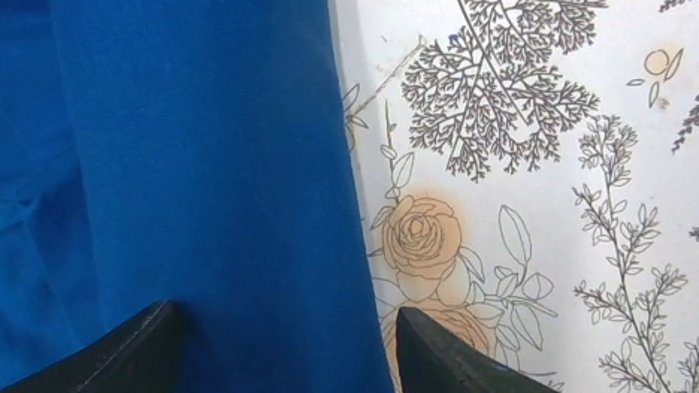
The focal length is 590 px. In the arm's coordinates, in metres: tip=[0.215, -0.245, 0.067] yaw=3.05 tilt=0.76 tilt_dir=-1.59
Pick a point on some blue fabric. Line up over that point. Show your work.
Blue fabric: pixel (118, 44)
Going straight down, the gripper lands at: (286, 318)
Offset right in the picture ≈ -0.037 m
Offset up in the picture ≈ 0.066 m
Picture right, in the arm's axes = (cos(yaw), sin(yaw)) = (cos(3.05), sin(3.05)) = (-0.996, 0.091)
Picture up, in the arm's axes = (-sin(yaw), cos(yaw)) = (-0.091, -0.996)
Move = offset right * picture right + offset up * picture up = -0.037 * (-0.996, 0.091) + 0.066 * (-0.091, -0.996) = (0.031, -0.069) m
Goal = tip + move = (0.215, -0.245) + (0.031, -0.069) = (0.246, -0.314) m
Length of the move = sqrt(0.031^2 + (-0.069)^2) = 0.076 m
Lined up to begin with (within 0.02 m)? 0.076 >= 0.02, so no
